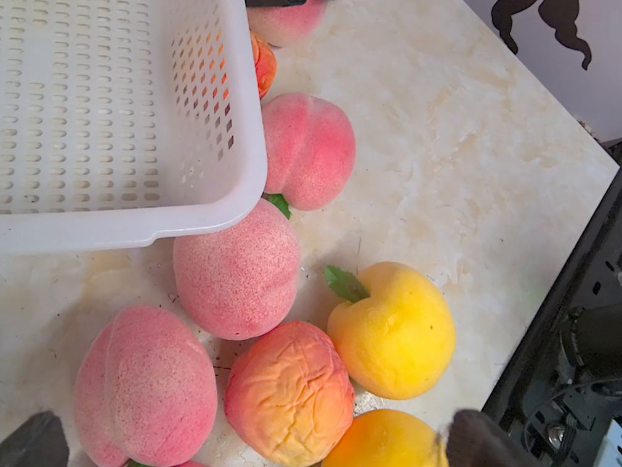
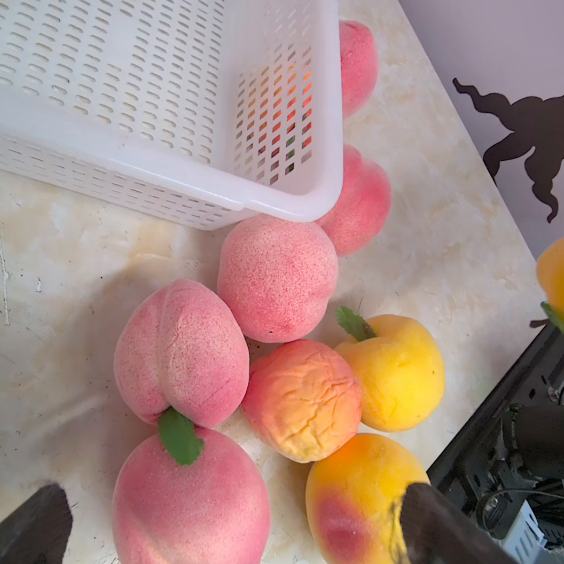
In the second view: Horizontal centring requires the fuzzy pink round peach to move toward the right.
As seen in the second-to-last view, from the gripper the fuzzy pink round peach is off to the left.
